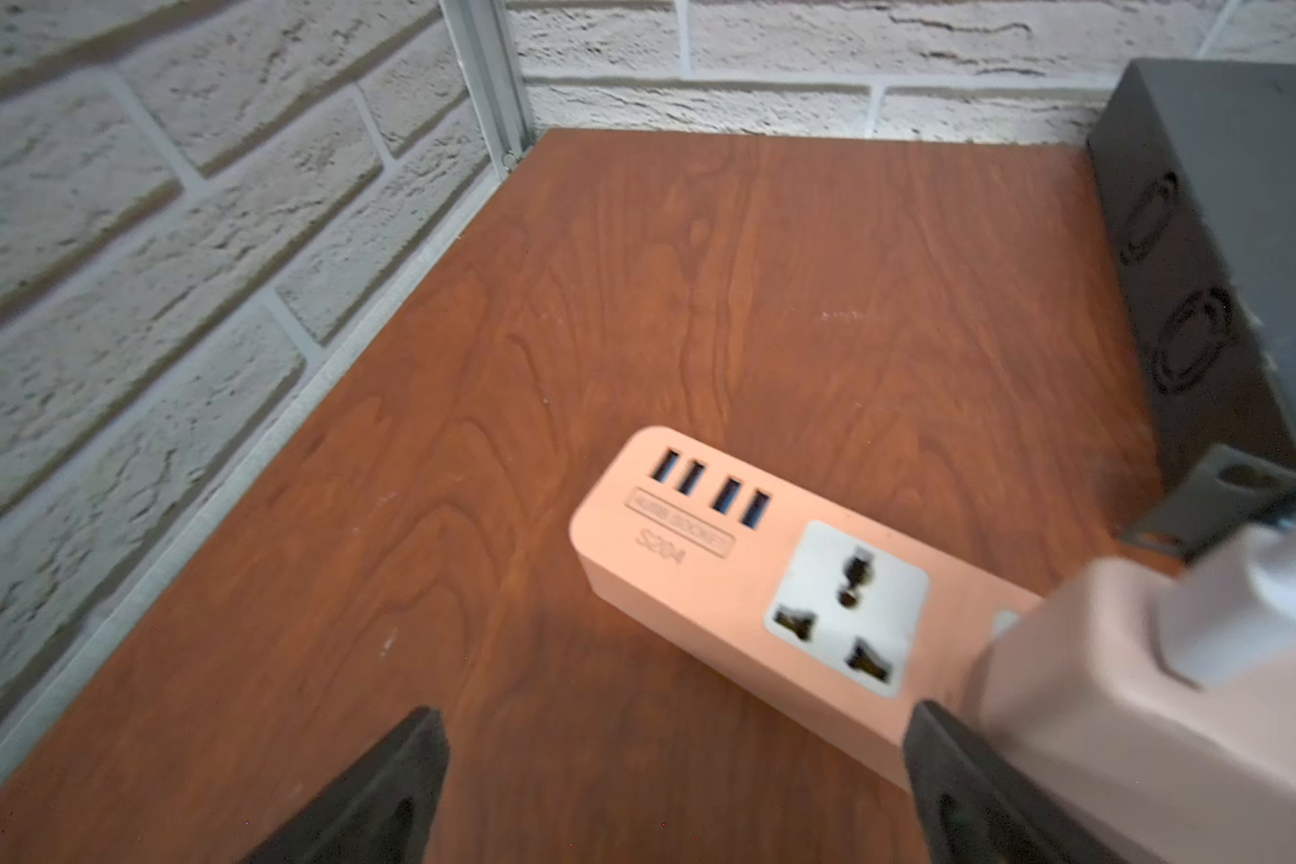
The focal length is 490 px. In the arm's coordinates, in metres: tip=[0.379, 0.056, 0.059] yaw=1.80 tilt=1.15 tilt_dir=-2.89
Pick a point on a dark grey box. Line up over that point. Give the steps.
Dark grey box: pixel (1235, 154)
Going straight down, the gripper lands at: (692, 761)
Error right in the image ≈ 0.237 m
Error up in the image ≈ 0.198 m
Image right, in the arm's axes = (cos(yaw), sin(yaw)) = (cos(1.80), sin(1.80)) = (-0.227, 0.974)
Image up, in the arm's axes = (-sin(yaw), cos(yaw)) = (-0.974, -0.227)
Move = error right × image right + error up × image up = 0.237 × (-0.227, 0.974) + 0.198 × (-0.974, -0.227) = (-0.247, 0.186) m
New position = tip + move = (0.379, 0.056) + (-0.247, 0.186) = (0.132, 0.242) m
Distance to move = √((-0.247)² + 0.186²) = 0.309 m
Already lined up (within 0.02 m)? 0.309 ≥ 0.02, so no
